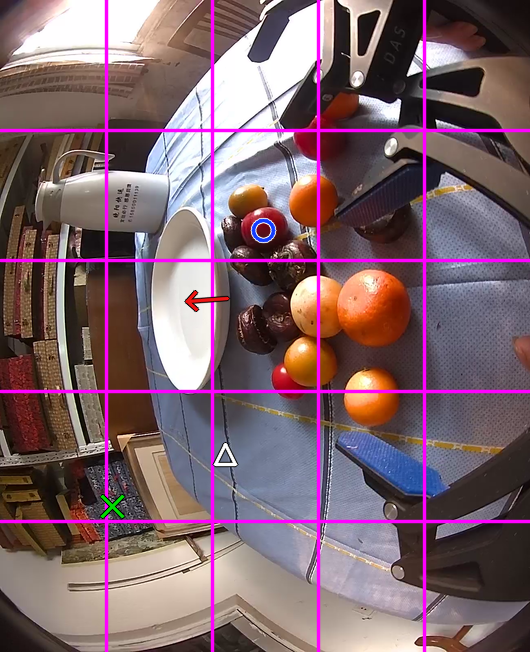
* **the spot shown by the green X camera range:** 923mm.
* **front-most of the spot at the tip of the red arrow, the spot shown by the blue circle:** The spot shown by the blue circle.
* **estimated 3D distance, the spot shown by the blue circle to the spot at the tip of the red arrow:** 214mm.
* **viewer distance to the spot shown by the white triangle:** 334mm.
